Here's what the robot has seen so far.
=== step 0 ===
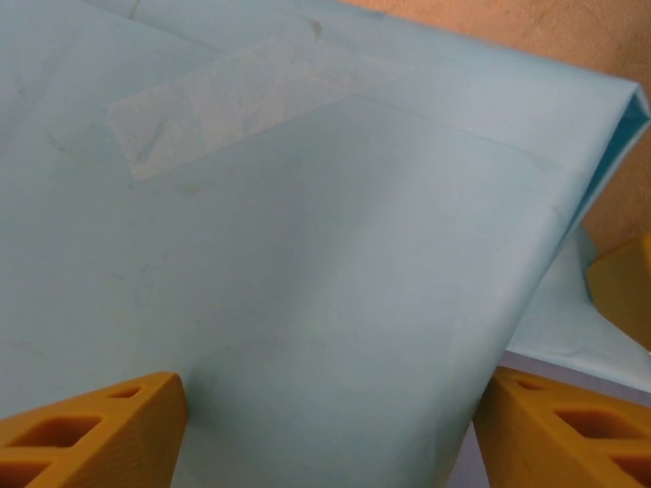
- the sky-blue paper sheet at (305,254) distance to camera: 3.4 inches.
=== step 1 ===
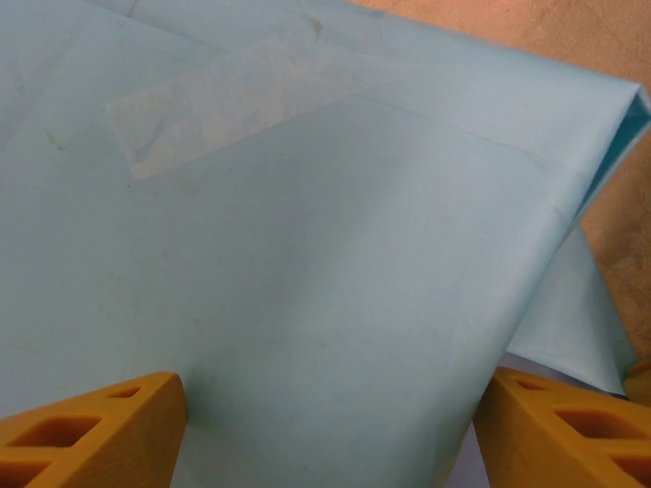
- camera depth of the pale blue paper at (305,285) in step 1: 3.5 inches.
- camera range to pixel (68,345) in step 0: 3.8 inches.
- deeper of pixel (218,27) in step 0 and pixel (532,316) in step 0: Pixel (532,316) in step 0.
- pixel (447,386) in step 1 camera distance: 3.2 inches.
